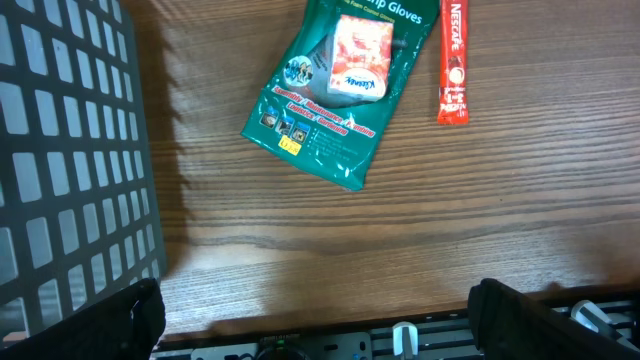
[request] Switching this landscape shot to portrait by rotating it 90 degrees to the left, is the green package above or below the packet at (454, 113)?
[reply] below
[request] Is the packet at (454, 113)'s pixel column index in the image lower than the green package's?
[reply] no
